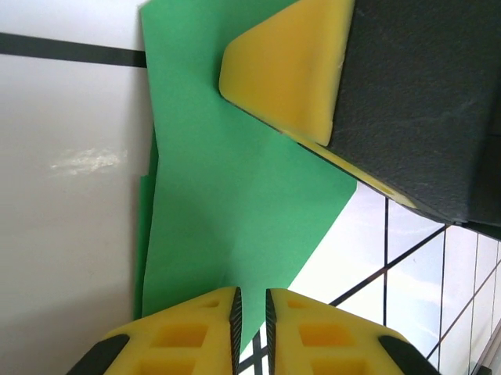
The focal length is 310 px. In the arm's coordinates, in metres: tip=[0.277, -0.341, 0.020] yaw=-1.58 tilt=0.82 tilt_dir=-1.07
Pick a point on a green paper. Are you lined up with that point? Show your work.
Green paper: at (247, 202)
Spot straight below the gripper: (231, 291)
Gap right in the image: about 0.007 m
Gap up in the image: about 0.029 m
Image right, in the arm's axes = (cos(yaw), sin(yaw)) = (cos(-1.58), sin(-1.58)) = (-0.009, -1.000)
Image up, in the arm's axes = (-sin(yaw), cos(yaw)) = (1.000, -0.009)
Move = gap right * image right + gap up * image up = 0.007 * (-0.009, -1.000) + 0.029 * (1.000, -0.009) = (0.029, -0.007) m
New position = tip + move = (0.277, -0.341) + (0.029, -0.007) = (0.306, -0.348) m
Distance to move = sqrt(0.029^2 + (-0.007)^2) = 0.030 m
Lined up (within 0.02 m)? 0.030 >= 0.02, so no
